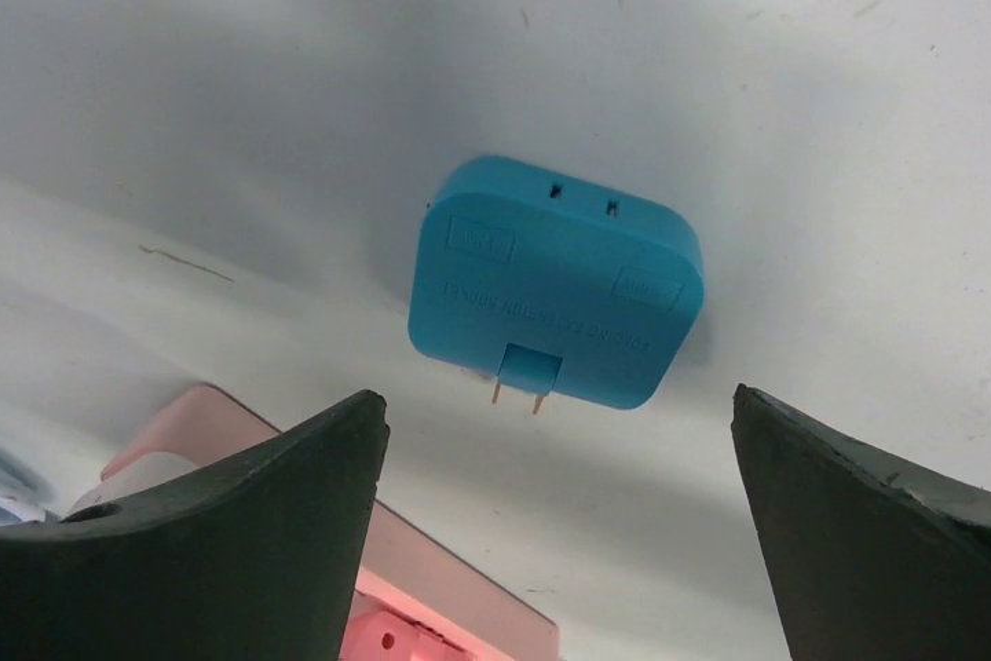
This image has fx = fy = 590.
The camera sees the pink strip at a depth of 0.229 meters.
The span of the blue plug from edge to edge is 0.065 meters.
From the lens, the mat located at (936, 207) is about 0.128 meters away.
